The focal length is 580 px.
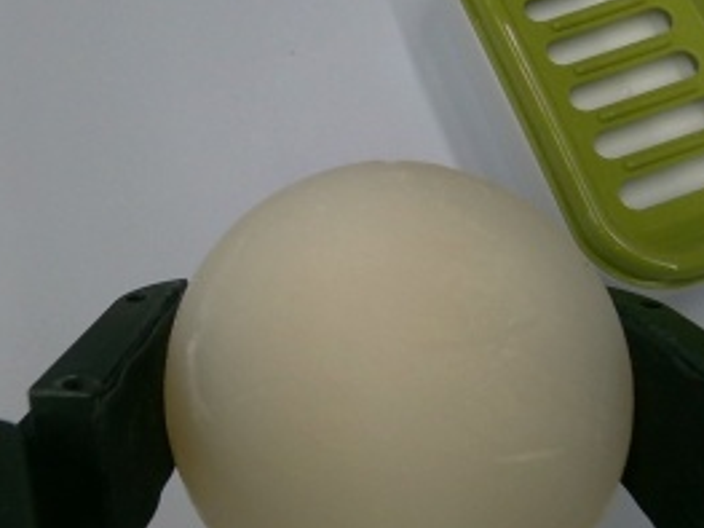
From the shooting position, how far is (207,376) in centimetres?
6.6

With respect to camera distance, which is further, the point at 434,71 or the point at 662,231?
the point at 434,71

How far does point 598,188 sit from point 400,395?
0.137 metres

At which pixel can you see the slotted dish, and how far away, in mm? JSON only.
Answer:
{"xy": [697, 113], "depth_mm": 186}

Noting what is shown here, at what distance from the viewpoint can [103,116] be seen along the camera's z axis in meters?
0.199

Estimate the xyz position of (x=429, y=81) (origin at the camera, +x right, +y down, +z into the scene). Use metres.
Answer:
(0.026, -0.062, 0.199)

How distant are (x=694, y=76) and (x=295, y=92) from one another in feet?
0.416

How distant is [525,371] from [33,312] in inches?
6.56

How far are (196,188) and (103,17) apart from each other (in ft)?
0.264

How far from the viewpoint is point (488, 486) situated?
6.2cm

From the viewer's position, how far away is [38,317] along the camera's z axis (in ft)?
0.587

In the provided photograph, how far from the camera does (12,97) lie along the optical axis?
202mm

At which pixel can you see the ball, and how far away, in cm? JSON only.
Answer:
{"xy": [400, 381], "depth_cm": 6.2}

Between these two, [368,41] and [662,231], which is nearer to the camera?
[662,231]

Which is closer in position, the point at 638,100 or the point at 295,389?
the point at 295,389

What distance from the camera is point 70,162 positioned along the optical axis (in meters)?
0.194

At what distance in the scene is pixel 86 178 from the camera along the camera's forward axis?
0.192m

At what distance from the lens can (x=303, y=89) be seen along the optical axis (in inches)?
7.85

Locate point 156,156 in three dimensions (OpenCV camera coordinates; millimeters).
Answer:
(-66, -36, 194)
